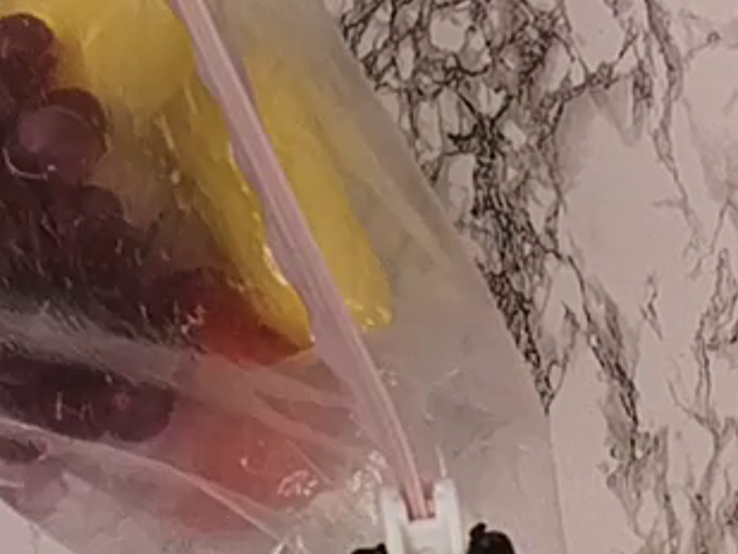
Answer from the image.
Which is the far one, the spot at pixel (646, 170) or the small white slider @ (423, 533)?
the spot at pixel (646, 170)
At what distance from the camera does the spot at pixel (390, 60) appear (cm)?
43.0cm
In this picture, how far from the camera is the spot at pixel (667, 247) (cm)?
44.7cm
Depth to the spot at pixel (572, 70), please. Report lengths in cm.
45.8cm
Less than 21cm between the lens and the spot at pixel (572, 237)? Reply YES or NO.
NO
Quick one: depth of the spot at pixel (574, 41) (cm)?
46.3cm
